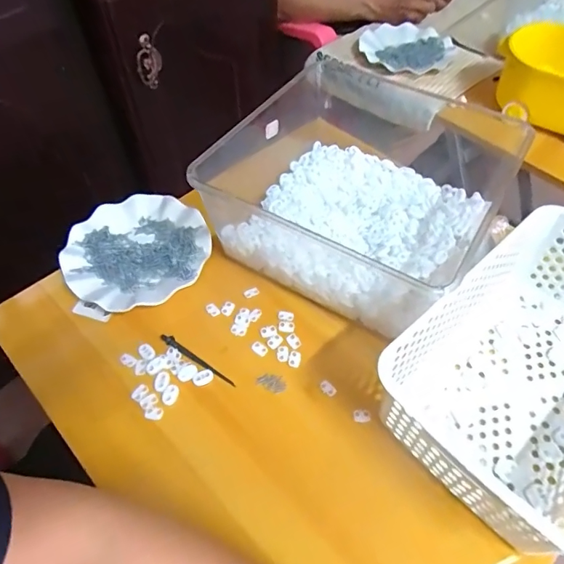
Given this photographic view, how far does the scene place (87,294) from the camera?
53.4 cm

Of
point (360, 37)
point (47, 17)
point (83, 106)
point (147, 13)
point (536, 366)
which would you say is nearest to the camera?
point (536, 366)

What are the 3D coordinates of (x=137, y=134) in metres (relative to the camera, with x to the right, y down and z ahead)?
(-0.291, -0.296, 0.905)

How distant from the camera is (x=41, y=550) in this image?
0.258 m

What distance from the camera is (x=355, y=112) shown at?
94.3 cm

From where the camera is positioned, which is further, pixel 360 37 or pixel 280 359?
pixel 360 37

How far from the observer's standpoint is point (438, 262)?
526mm

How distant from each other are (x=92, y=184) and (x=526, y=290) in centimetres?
76.2

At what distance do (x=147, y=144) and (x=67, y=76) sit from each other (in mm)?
206

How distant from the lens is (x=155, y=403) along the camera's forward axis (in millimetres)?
472

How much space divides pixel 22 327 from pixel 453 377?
0.763m

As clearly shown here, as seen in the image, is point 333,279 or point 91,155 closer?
point 333,279

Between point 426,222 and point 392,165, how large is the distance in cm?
12.0

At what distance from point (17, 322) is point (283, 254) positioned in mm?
589

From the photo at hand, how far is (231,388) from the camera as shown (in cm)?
48.8

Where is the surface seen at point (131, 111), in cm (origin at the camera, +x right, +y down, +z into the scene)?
(-28.8, -32.5, 86.0)

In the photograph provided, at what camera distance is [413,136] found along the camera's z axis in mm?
935

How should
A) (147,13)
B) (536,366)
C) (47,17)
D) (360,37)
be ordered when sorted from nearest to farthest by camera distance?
(536,366) → (47,17) → (147,13) → (360,37)

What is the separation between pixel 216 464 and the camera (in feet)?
1.497

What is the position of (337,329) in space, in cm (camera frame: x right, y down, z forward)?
(6.6, 5.7, 53.7)

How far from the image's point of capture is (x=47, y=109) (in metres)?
0.766

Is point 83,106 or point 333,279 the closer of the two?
point 333,279

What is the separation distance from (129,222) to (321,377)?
34.1 cm
